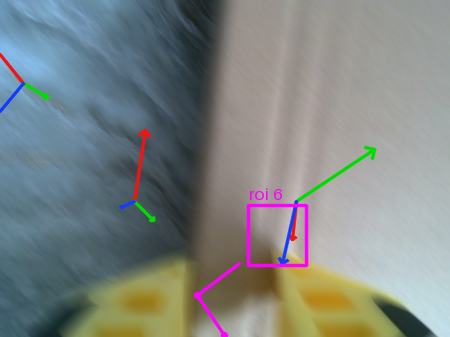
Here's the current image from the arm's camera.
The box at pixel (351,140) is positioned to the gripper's right.
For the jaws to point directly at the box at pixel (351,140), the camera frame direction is up.
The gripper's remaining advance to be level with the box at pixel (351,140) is 1.4 inches.
